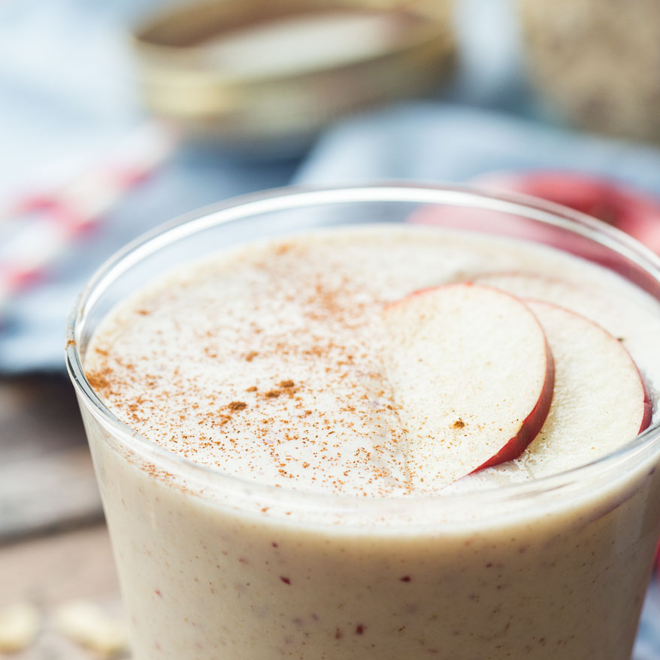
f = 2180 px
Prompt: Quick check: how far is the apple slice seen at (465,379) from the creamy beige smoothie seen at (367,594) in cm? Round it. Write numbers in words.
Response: Three centimetres

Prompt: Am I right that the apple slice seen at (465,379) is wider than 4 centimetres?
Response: Nope

